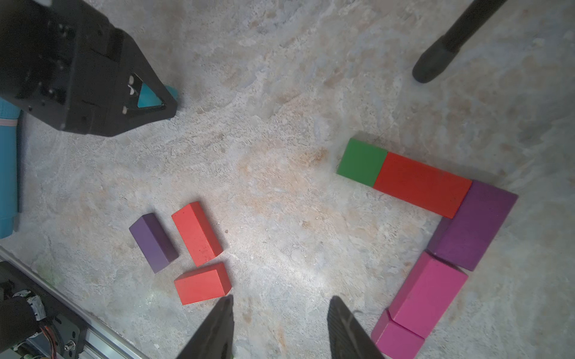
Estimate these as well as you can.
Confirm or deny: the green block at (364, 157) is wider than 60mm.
No.

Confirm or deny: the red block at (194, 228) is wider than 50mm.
No.

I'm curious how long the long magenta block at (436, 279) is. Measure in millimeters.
62mm.

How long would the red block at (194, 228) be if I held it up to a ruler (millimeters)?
60mm.

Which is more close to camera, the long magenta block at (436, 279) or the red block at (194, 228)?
The long magenta block.

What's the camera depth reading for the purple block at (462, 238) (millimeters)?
154mm.

